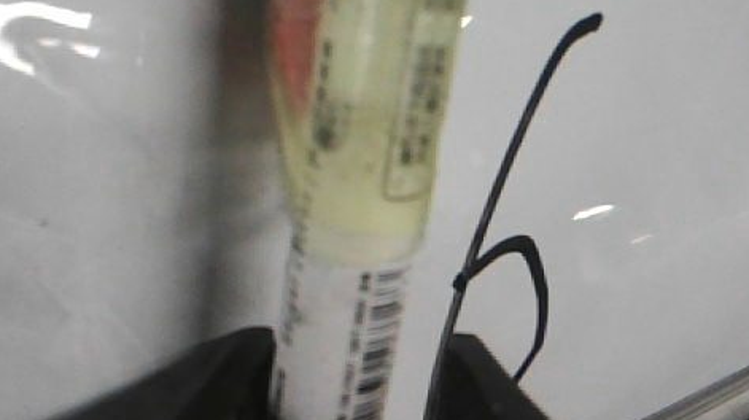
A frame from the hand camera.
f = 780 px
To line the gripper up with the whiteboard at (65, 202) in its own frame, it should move 4.4 cm left and 2.4 cm up.
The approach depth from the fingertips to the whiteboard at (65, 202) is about 1.5 cm.
